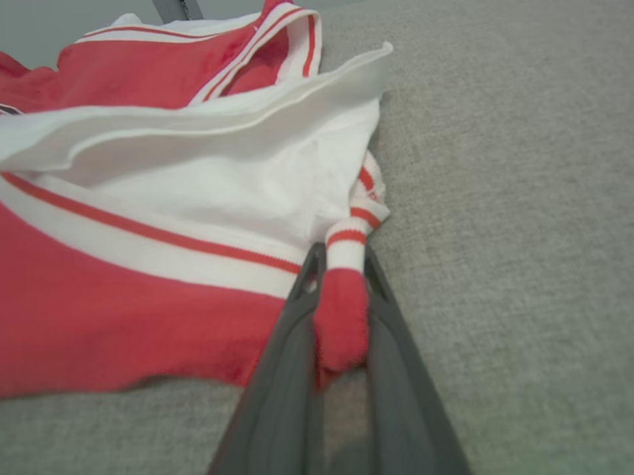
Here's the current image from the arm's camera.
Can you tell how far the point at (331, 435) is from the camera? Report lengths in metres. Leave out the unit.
0.072

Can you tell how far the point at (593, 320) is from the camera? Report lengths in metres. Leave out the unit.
0.073

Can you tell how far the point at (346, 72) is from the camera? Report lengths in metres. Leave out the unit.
0.115

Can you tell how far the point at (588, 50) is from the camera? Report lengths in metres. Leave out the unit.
0.138

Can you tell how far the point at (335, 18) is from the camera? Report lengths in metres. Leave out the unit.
0.216

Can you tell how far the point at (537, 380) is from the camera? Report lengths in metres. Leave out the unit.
0.069

